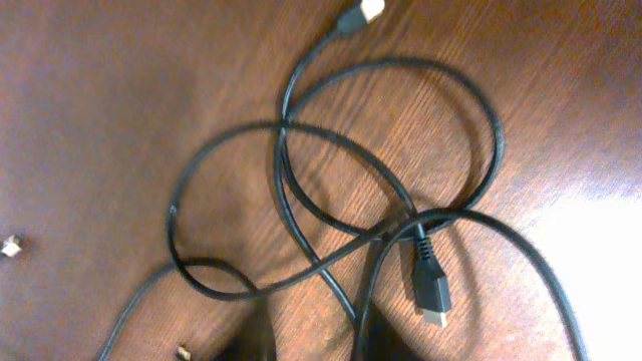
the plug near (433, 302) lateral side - Right
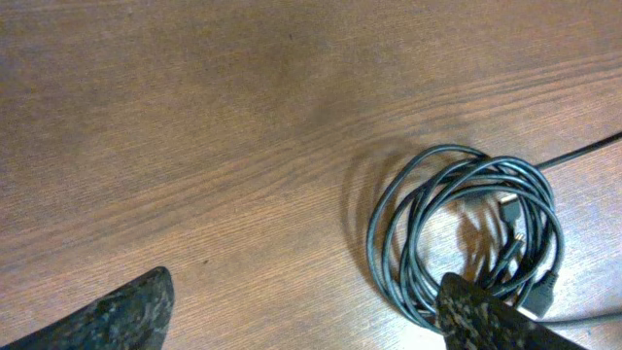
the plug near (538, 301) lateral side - Right
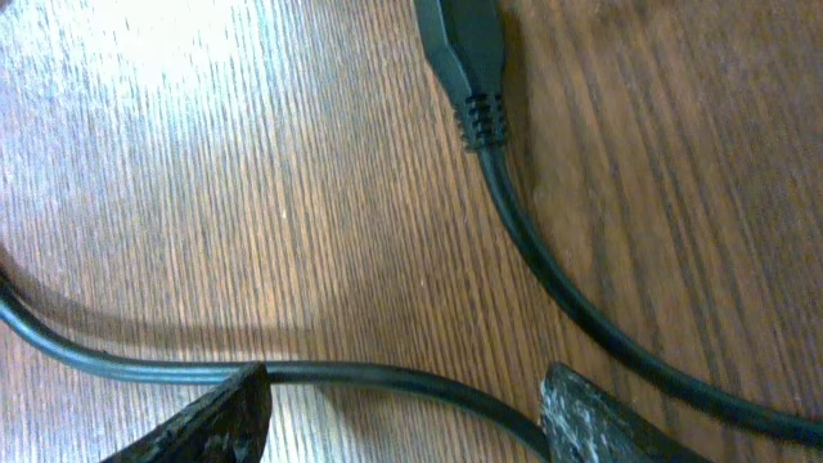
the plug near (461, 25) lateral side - Right
